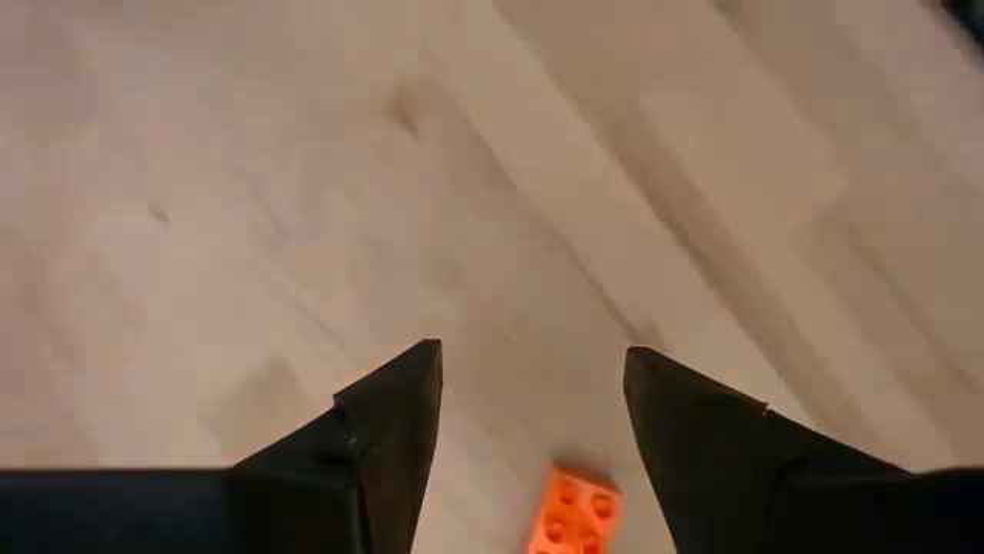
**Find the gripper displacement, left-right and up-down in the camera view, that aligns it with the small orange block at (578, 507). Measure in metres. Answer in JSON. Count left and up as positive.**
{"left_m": -0.026, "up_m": -0.110}

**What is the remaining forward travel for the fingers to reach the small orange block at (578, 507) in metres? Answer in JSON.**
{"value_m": 0.073}

